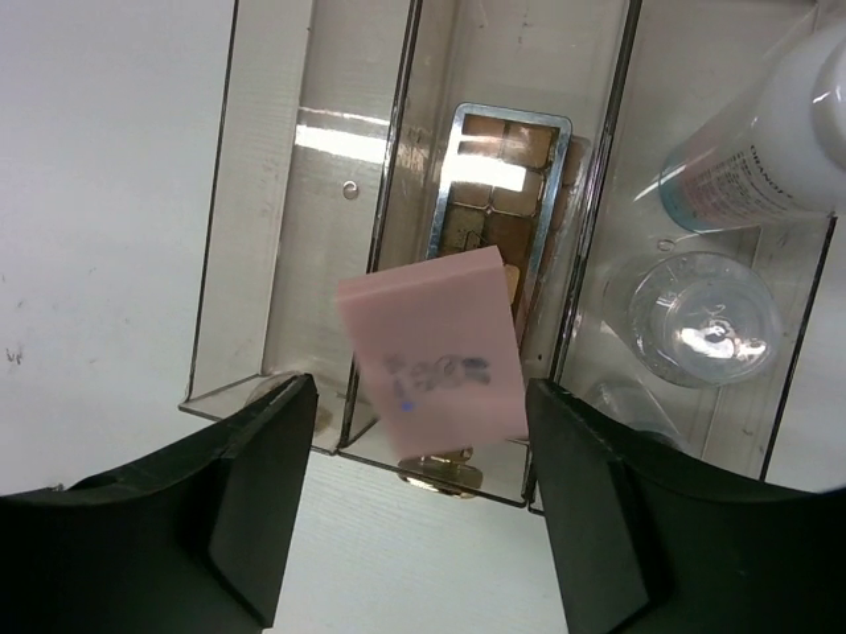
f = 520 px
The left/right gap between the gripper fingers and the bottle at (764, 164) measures 85 mm right.
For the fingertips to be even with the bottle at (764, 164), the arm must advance 30 mm.
